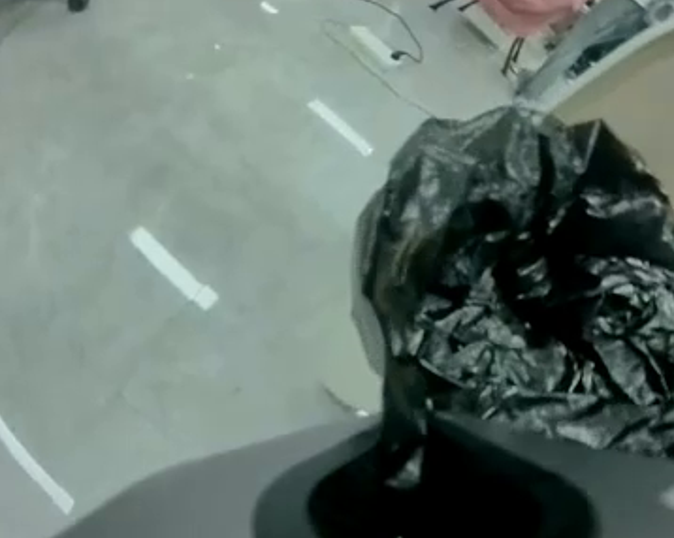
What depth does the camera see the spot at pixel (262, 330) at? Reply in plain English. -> The depth of the spot at pixel (262, 330) is 0.518 m.
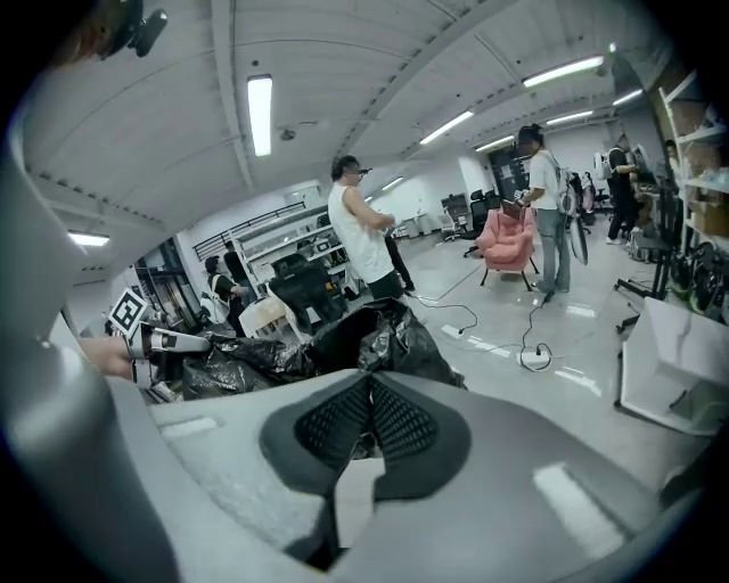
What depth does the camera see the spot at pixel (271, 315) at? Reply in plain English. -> The depth of the spot at pixel (271, 315) is 2.025 m.
